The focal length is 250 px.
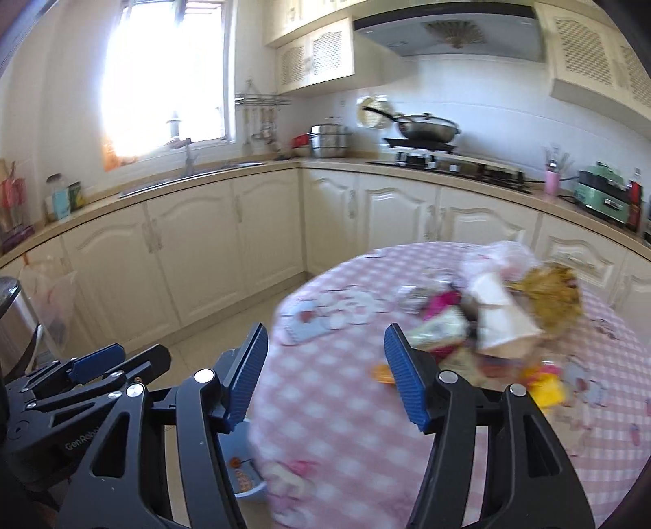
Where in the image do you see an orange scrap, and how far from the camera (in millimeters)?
(381, 372), 195 millimeters

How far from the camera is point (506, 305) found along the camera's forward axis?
0.188 m

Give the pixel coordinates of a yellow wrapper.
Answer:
(547, 387)

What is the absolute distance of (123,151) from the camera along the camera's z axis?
1.069m

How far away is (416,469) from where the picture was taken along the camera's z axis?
11.9 cm

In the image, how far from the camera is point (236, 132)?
5.115ft

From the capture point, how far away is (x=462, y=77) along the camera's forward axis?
0.982m

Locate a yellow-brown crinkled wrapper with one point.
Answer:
[549, 289]

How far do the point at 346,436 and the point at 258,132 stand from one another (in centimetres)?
196.7

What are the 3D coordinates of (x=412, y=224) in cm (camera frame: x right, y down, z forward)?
(37.2, -17.2, 101.0)

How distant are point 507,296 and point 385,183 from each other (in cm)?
92.6

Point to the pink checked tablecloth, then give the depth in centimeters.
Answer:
[334, 407], 17.4 centimeters

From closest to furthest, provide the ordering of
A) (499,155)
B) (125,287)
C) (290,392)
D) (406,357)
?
(406,357), (290,392), (125,287), (499,155)

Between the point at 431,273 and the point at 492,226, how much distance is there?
2.024 ft

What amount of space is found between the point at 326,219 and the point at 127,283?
3.567 feet

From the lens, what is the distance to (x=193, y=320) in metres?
1.193

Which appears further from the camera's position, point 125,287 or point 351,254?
point 351,254

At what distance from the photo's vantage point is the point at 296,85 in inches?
58.84

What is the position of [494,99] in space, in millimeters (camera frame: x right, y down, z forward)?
(932, -913, 914)

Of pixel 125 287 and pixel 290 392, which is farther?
pixel 125 287

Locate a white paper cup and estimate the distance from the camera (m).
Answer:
(503, 318), 0.184 m

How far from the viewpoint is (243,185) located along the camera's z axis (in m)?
1.174
